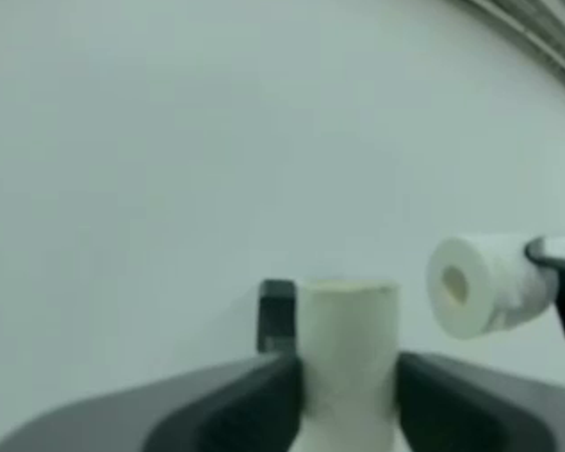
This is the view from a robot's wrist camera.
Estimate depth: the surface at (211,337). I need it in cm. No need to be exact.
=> 37 cm.
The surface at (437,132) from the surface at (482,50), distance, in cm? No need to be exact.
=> 73 cm.
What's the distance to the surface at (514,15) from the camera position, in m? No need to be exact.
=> 0.90 m.
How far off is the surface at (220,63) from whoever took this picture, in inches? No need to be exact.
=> 20 in.
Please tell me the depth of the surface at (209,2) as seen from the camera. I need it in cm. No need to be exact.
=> 56 cm.
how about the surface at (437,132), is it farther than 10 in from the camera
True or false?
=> True.
